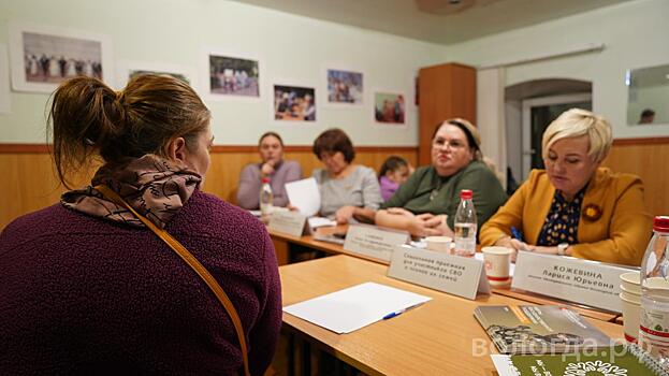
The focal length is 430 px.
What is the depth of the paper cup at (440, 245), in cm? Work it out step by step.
Opposite edges: (424, 240), (451, 244)
Real span ≈ 9.6 cm
Apparent span = √((451 - 424)² + (244 - 240)²) = 27 px
Depth = focal length · real span / apparent span = 430 · 9.6 / 27 = 152.9 cm
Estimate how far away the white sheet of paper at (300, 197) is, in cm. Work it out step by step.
Opposite edges: (300, 179), (309, 217)
Real span ≈ 26.6 cm
Apparent span = √((309 - 300)² + (217 - 179)²) = 39 px
Depth = focal length · real span / apparent span = 430 · 26.6 / 39 = 293.3 cm
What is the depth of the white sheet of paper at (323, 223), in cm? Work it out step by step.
Opposite edges: (308, 225), (335, 221)
Real span ≈ 16.5 cm
Apparent span = √((335 - 308)² + (225 - 221)²) = 27 px
Depth = focal length · real span / apparent span = 430 · 16.5 / 27 = 262.8 cm
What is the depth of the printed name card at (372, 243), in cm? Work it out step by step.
Opposite edges: (347, 229), (407, 242)
Real span ≈ 25.4 cm
Apparent span = √((407 - 347)² + (242 - 229)²) = 61 px
Depth = focal length · real span / apparent span = 430 · 25.4 / 61 = 179.0 cm
